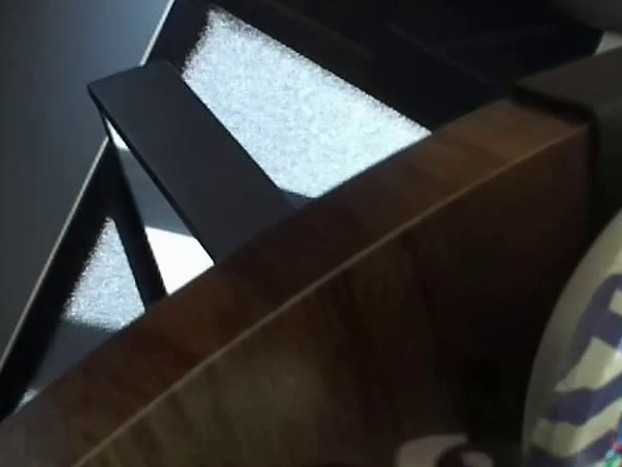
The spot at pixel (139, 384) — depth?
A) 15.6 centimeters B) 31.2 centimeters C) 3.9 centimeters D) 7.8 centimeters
A)
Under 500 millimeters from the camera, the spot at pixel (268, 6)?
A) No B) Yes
A)
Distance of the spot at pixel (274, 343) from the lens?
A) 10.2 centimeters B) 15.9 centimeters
B)
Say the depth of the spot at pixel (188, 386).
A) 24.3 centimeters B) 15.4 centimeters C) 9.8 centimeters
B)
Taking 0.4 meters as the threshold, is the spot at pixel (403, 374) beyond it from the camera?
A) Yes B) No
B)
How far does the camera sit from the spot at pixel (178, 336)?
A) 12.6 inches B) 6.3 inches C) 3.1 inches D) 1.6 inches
B)
